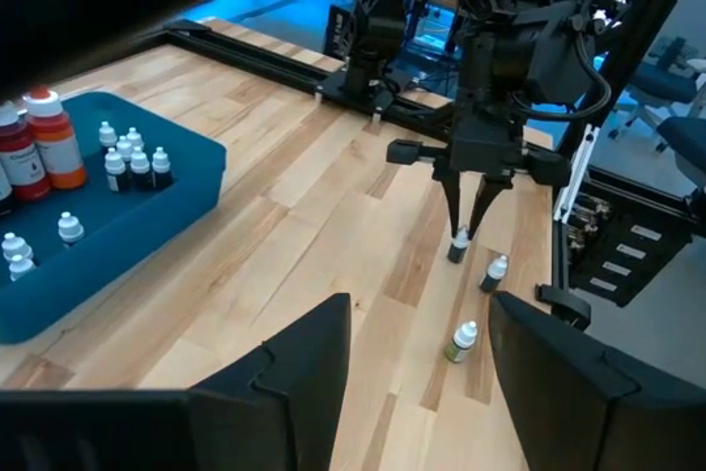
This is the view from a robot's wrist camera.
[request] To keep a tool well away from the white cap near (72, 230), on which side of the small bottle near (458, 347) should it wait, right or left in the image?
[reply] right
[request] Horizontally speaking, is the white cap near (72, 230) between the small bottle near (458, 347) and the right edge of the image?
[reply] no
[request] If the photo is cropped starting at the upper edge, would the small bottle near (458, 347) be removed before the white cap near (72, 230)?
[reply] no
